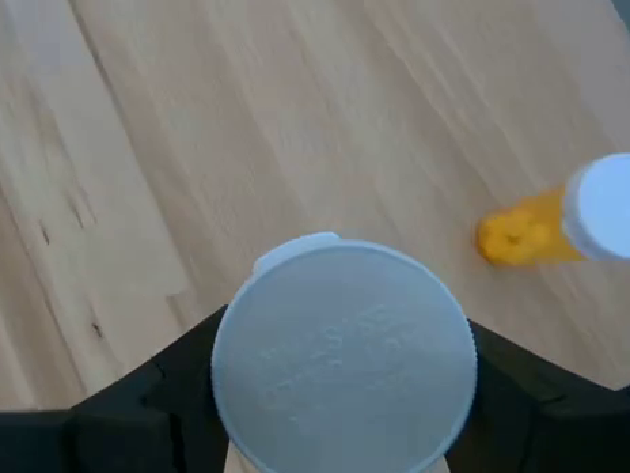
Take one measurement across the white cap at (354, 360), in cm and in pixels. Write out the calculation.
Physical size ≈ 4.4 cm
Opposite edges: (212, 360), (475, 360)
Size in pixels = 475 - 212 = 263 px
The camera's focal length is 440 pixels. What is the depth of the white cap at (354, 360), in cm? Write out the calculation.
Depth = focal length * physical size / size in pixels = 440 * 4.4 / 263 = 7.4 cm
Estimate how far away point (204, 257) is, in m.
0.31
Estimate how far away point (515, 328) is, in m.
0.16
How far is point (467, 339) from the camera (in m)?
0.07
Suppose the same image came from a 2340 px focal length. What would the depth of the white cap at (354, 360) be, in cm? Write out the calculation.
Depth = focal length * physical size / size in pixels = 2340 * 4.4 / 263 = 39.1 cm
